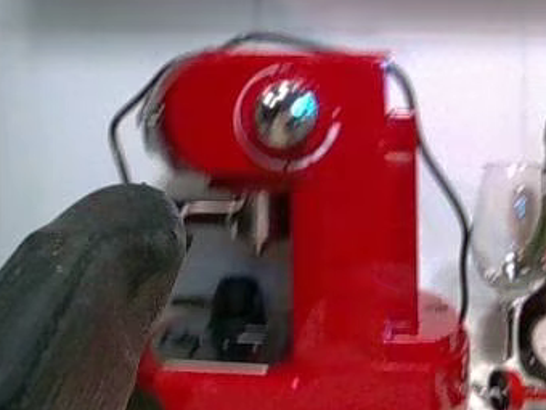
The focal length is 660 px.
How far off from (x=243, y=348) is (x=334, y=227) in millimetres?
140

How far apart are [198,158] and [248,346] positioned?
0.555ft

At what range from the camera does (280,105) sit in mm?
473

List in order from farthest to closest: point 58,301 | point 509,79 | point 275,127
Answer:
point 509,79
point 275,127
point 58,301

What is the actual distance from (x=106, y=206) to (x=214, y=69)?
16.22 inches

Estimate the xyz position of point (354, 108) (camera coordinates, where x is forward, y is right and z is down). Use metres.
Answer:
(0.479, 0.061, -0.072)

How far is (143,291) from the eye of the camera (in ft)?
0.285

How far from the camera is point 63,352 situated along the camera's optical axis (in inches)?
2.58

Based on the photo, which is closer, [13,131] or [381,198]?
[381,198]

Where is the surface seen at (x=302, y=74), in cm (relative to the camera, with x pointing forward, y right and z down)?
(47.5, 2.2, -9.6)

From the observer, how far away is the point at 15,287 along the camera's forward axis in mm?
69

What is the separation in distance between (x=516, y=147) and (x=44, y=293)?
0.676 m

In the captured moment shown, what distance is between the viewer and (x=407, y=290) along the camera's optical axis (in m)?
0.504

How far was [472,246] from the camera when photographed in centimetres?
57.6

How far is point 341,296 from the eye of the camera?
48.5 cm

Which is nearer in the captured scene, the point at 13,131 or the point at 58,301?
the point at 58,301

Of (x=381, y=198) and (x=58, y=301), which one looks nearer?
(x=58, y=301)

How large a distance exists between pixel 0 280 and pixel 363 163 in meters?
0.425

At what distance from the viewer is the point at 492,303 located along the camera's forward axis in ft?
1.947

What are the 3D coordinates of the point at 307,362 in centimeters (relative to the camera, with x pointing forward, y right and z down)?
(48.7, 2.6, 11.5)

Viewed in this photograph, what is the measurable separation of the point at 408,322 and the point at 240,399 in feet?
0.453

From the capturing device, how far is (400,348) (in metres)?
0.485

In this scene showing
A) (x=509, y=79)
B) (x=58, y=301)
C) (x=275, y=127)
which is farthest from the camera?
(x=509, y=79)
